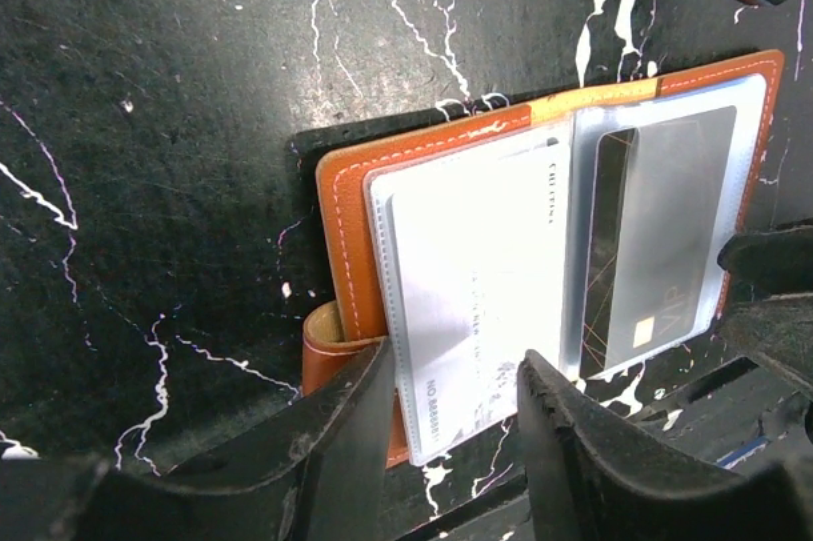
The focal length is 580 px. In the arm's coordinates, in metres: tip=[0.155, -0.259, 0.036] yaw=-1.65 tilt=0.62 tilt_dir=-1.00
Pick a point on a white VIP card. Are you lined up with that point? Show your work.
White VIP card: at (468, 240)
Where the gripper would land if it went straight down: (437, 340)
Offset right in the image ≈ 0.010 m
Offset up in the image ≈ 0.027 m
Image right, in the arm's axes = (cos(yaw), sin(yaw)) = (cos(-1.65), sin(-1.65)) = (-0.079, -0.997)
Image up, in the arm's axes = (-sin(yaw), cos(yaw)) = (0.997, -0.079)
Move = offset right · image right + offset up · image up = 0.010 · (-0.079, -0.997) + 0.027 · (0.997, -0.079) = (0.026, -0.012) m
Goal = tip + move = (0.155, -0.259) + (0.026, -0.012) = (0.181, -0.271) m
Length of the move = √(0.026² + (-0.012)²) = 0.029 m
Lined up (within 0.02 m)? 0.029 ≥ 0.02, so no
